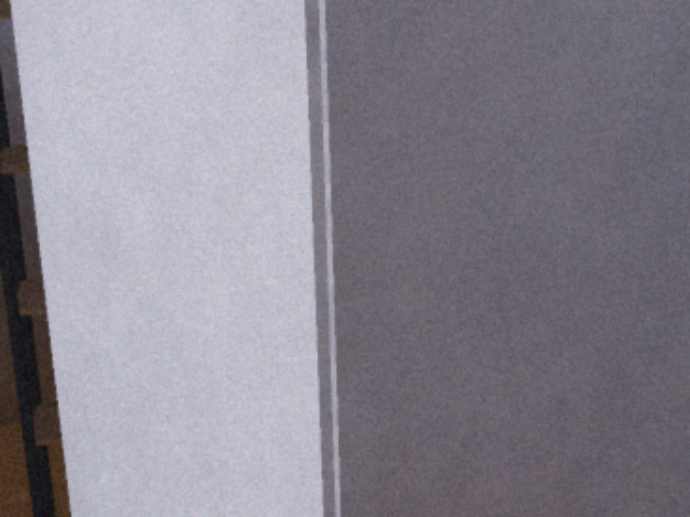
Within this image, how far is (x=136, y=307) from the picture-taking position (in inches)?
22.22

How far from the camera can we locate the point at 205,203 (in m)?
0.48

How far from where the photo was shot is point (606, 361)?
501mm

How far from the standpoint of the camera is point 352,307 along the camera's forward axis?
0.43 meters

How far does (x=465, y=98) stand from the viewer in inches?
16.86
